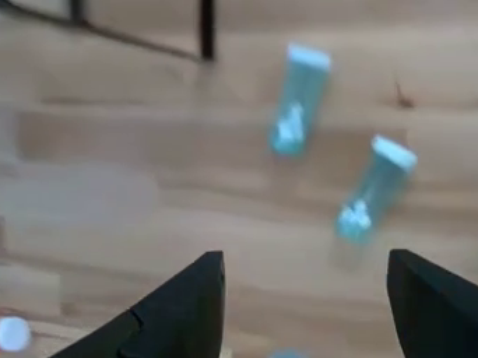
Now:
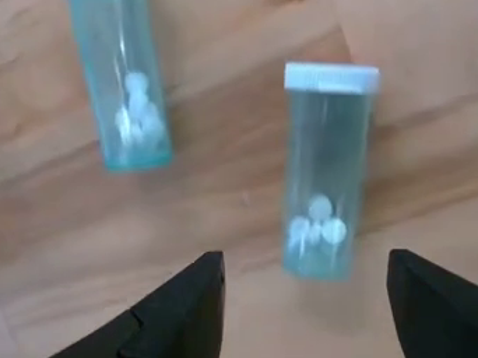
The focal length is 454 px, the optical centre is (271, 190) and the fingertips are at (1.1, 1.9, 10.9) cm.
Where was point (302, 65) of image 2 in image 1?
[384, 139]
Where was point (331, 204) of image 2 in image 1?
[366, 209]
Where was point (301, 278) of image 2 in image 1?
[336, 237]
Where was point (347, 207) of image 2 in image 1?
[374, 213]
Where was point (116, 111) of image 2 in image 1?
[286, 121]
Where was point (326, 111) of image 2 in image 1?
[386, 165]
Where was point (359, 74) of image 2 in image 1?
[407, 157]
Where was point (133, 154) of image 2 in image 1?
[283, 145]
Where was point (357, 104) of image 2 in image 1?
[401, 170]
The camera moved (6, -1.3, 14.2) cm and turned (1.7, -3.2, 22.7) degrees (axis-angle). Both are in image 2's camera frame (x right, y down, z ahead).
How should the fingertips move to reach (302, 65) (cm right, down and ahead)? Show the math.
Match in image 1: (384, 139)
Lens distortion: small
Corrected for the turn = (384, 139) rotated by (-1.7, 3.2, -22.7) degrees = (384, 107)
Disparity in x = 384 − 302 = 82 px
Pixels from centre = 384 − 271 = 113 px
Depth = (focal length × move right − pixels from centre × move ahead) / disparity = (454 × 6 − 113 × 14.2) / 82 = (2724 − 1604.6) / 82 = 1119.4 / 82 = 13.7 cm
Right of the camera = (x − centre x) × depth / focal length = (302 − 271) × 13.7 / 454 = 0.9 cm
Down from the camera = (y − centre y) × depth / focal length = (65 − 190) × 13.7 / 454 = -3.8 cm
From the fingertips = (right, down, depth) − fingertips = (0.9, -3.8, 13.7) − (1.1, 1.9, 10.9) = (-0.2, -5.7, 2.8) cm
Would the fingertips close on that exact spot? no
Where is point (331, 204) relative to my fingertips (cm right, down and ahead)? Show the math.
Match in image 1: (366, 209)
Lens distortion: small
Corrected for the turn = (366, 209) rotated by (-1.7, 3.2, -22.7) degrees = (395, 179)
Disparity in x = 395 − 331 = 64 px
Pixels from centre = 395 − 271 = 124 px
Depth = (focal length × move right − pixels from centre × move ahead) / disparity = (454 × 6 − 124 × 14.2) / 64 = (2724 − 1760.8) / 64 = 963.2 / 64 = 15.1 cm
Right of the camera = (x − centre x) × depth / focal length = (331 − 271) × 15.1 / 454 = 2.0 cm
Down from the camera = (y − centre y) × depth / focal length = (204 − 190) × 15.1 / 454 = 0.5 cm
From the fingertips = (right, down, depth) − fingertips = (2.0, 0.5, 15.1) − (1.1, 1.9, 10.9) = (0.9, -1.4, 4.2) cm
Would the fingertips close on that exact spot? no
